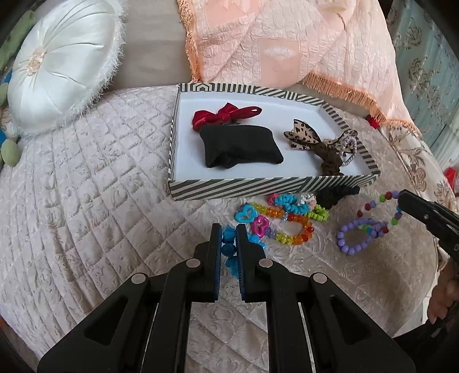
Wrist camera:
the black cloth seen at (x=230, y=145) how wide
[cm] Just the number. 4.9
Okay, the red bow seen at (x=228, y=113) versus the peach fringed throw: which one's closer to the camera? red bow
